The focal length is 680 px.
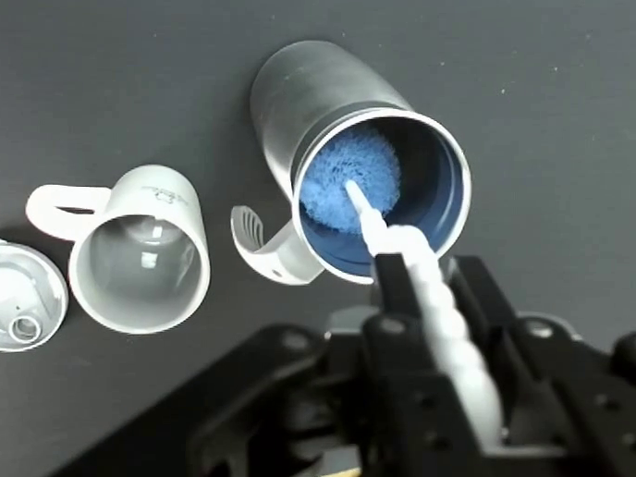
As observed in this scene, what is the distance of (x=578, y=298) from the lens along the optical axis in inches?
25.06

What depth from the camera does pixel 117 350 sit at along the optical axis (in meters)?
0.582

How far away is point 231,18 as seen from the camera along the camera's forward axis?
49.3 centimetres

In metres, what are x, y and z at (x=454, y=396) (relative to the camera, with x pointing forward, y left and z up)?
(0.100, -0.020, -0.023)

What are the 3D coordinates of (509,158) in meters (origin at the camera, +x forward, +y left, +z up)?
(0.571, -0.161, 0.067)

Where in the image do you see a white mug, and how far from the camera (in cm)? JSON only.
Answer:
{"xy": [141, 260], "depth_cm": 51.1}

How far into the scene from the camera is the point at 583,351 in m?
0.123

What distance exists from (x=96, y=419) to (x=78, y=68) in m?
0.307

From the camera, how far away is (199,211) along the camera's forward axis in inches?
20.14

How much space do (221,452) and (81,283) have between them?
35.9cm

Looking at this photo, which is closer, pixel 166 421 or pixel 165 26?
pixel 166 421

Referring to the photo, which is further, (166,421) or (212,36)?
(212,36)

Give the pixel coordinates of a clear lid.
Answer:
(9, 295)

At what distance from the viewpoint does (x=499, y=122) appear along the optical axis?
1.829 ft

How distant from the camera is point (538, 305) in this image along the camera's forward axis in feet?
2.074

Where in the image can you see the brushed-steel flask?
(314, 80)

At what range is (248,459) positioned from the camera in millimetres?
106

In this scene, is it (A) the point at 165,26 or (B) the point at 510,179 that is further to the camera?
(B) the point at 510,179

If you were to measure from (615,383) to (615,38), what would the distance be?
0.515 metres

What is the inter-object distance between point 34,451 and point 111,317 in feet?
0.791
